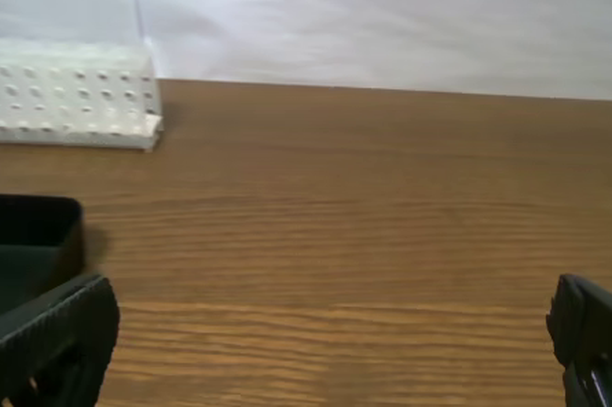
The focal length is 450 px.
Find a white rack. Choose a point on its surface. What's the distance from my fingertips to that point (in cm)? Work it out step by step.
Where the fingertips would meet: at (333, 302), depth ≈ 9.9 cm
White rack: at (41, 92), depth ≈ 42.5 cm
Ahead = object depth − fingertip depth = 42.5 − 9.9 = 32.6 cm
Right of the fingertips ≈ -27.6 cm
Down from the fingertips ≈ -9.8 cm
Total distance = √(ahead² + right² + down²) = √(32.6² + (-27.6)² + (-9.8)²) = 43.8 cm
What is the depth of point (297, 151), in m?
0.481
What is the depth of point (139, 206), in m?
0.385
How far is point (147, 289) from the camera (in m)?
0.312
